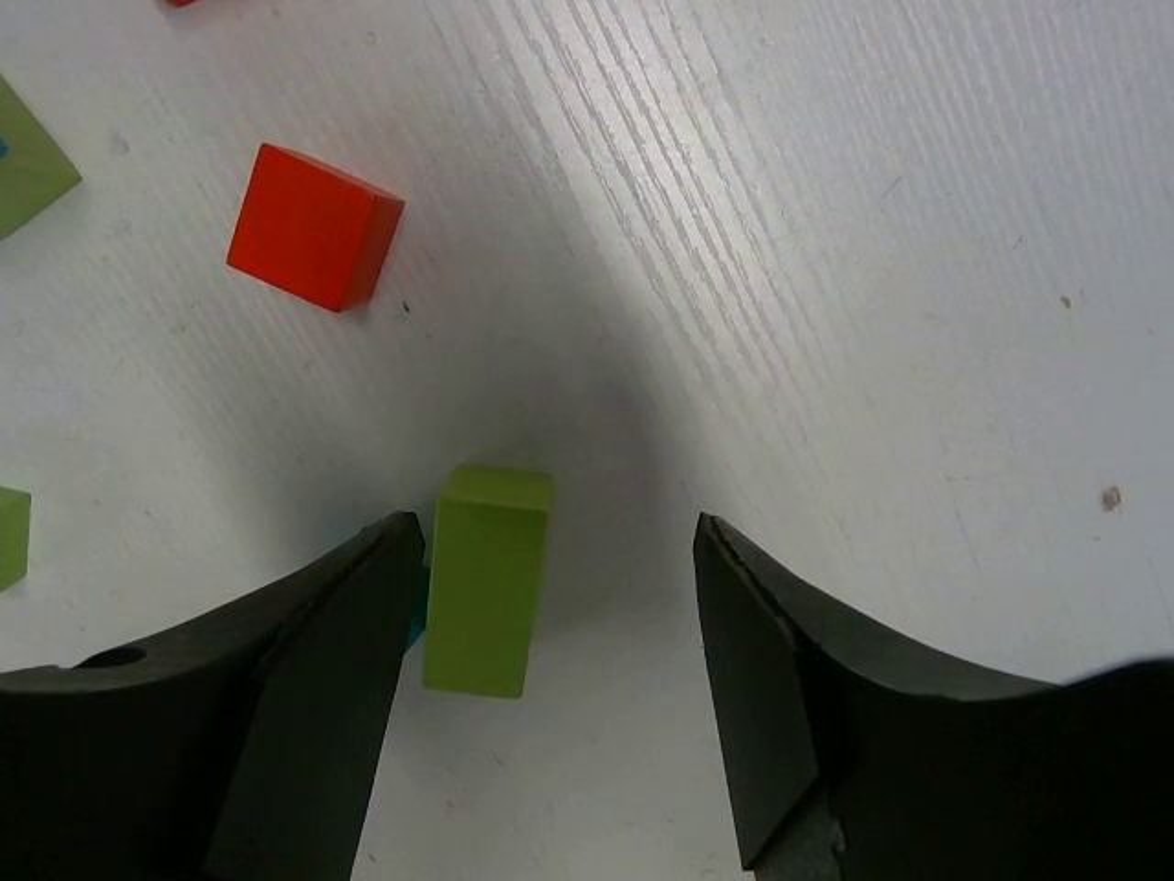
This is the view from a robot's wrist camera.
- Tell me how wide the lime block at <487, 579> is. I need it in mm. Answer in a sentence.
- I'd estimate 25 mm.
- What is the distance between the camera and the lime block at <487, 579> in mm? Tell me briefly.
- 163 mm.
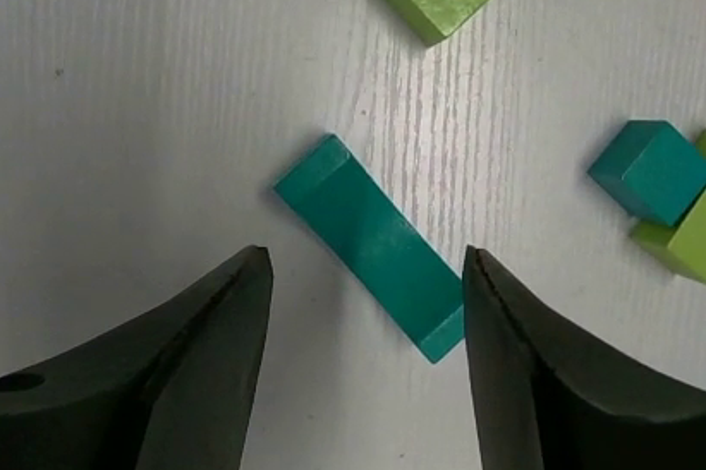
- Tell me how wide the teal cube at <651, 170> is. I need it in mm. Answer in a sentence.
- I'd estimate 34 mm.
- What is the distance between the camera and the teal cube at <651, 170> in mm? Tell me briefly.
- 217 mm.
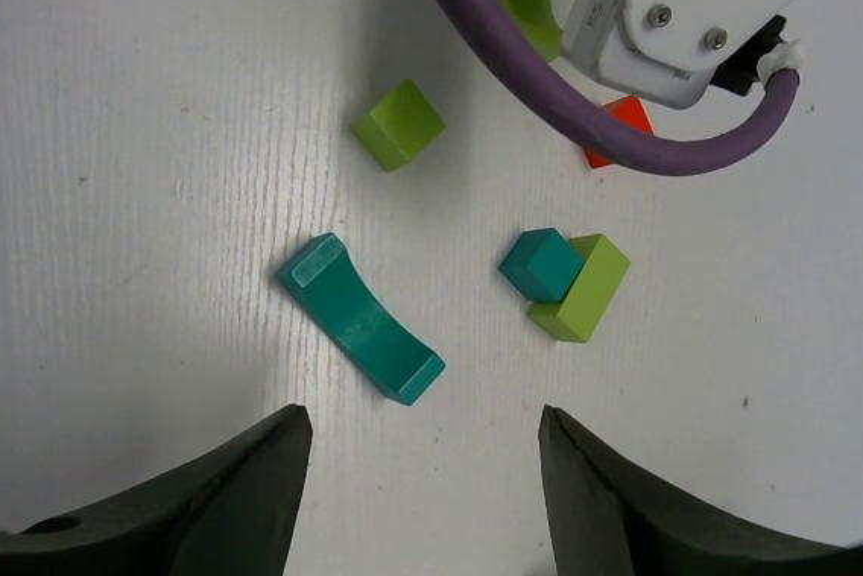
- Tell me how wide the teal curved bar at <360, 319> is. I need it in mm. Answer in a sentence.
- I'd estimate 26 mm.
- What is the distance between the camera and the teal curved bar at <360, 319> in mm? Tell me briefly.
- 252 mm.
